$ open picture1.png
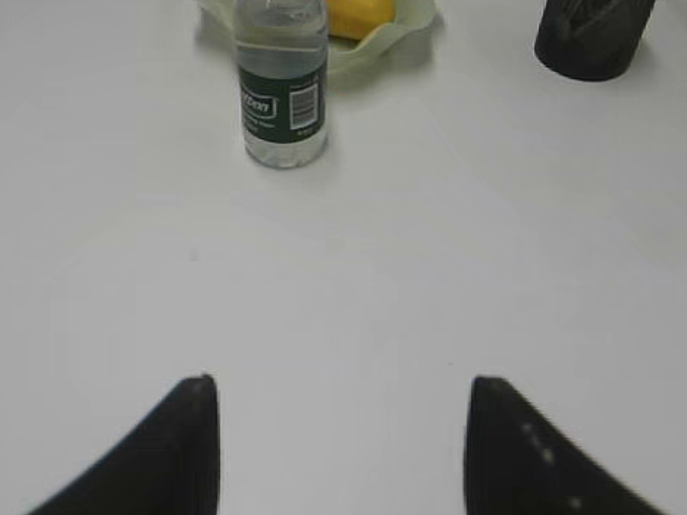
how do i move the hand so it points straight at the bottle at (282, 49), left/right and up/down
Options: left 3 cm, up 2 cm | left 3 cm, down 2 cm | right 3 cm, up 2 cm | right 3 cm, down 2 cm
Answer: left 3 cm, up 2 cm
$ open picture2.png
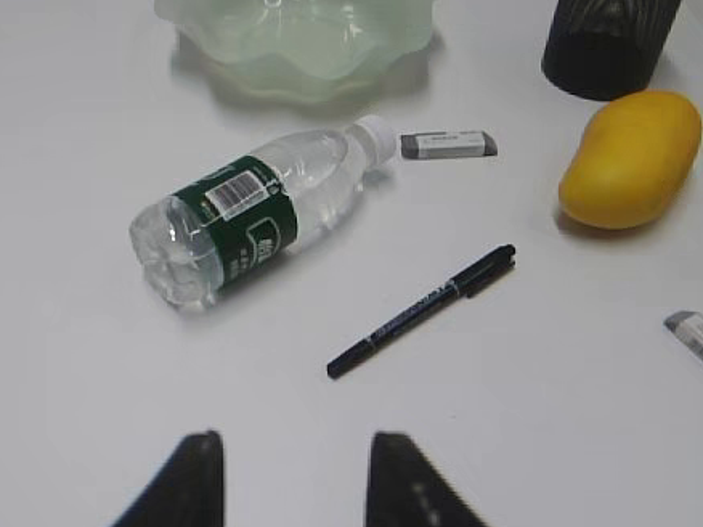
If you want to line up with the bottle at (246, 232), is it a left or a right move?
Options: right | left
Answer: left
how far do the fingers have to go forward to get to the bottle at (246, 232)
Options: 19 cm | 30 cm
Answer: 30 cm
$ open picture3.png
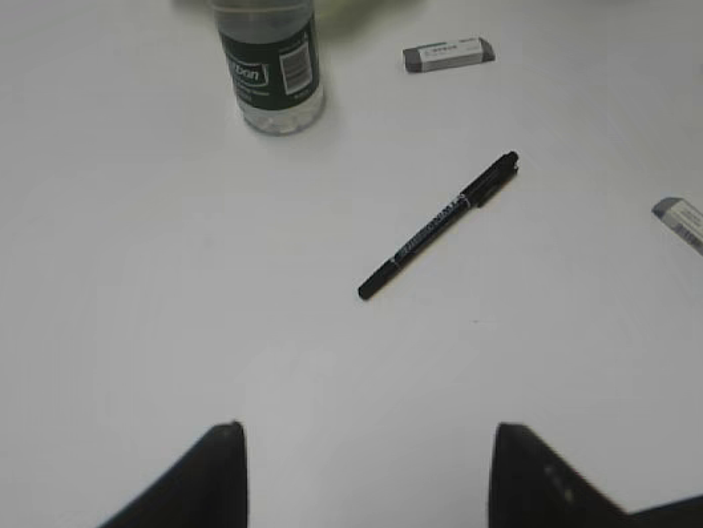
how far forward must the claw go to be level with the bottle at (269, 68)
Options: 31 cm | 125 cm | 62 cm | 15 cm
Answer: 31 cm
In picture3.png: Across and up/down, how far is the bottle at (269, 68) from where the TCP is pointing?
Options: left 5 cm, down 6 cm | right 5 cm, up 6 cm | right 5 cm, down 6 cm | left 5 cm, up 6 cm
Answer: left 5 cm, up 6 cm
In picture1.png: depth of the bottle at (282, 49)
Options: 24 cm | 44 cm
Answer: 44 cm
